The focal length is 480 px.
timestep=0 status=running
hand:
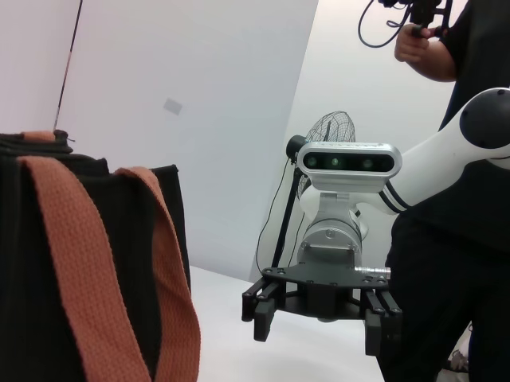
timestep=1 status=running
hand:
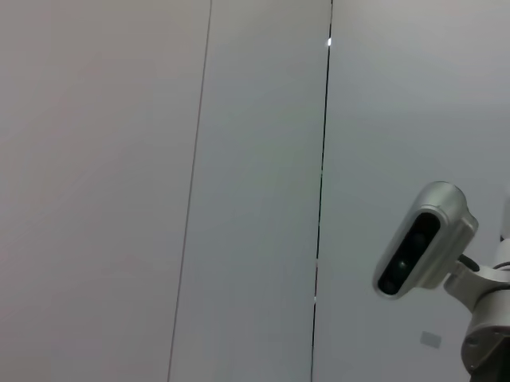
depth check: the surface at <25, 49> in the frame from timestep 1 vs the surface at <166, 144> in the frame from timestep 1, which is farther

The surface at <166, 144> in the frame from timestep 1.

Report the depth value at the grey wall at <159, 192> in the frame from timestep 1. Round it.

22 inches.

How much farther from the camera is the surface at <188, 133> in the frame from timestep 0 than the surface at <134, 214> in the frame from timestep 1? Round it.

13 inches.

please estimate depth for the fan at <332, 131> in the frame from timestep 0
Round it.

98 inches.

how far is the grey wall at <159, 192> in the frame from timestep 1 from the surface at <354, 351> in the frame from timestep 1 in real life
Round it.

19 inches.

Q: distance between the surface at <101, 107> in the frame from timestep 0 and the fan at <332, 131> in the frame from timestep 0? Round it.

70 inches.

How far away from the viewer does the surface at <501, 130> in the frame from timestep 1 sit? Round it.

30 inches.

